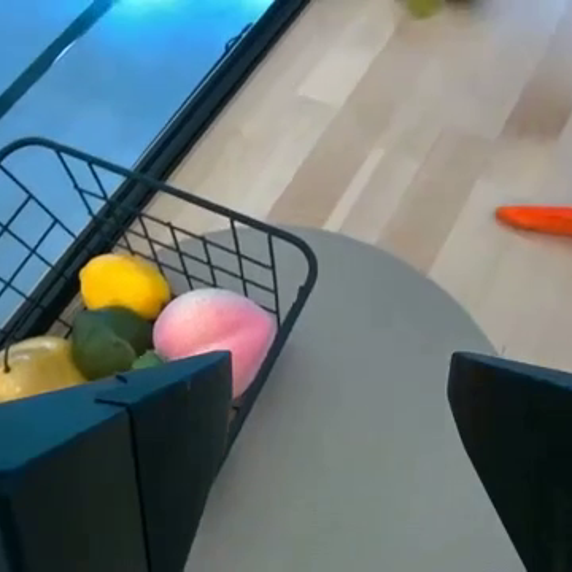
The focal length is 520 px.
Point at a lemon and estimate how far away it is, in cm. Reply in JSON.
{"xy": [124, 283], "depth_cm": 37.7}
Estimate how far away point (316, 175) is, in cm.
45.5
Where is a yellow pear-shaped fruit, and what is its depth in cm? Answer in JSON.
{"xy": [35, 371], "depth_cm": 31.7}
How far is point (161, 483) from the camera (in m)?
0.074
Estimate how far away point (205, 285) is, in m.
0.417
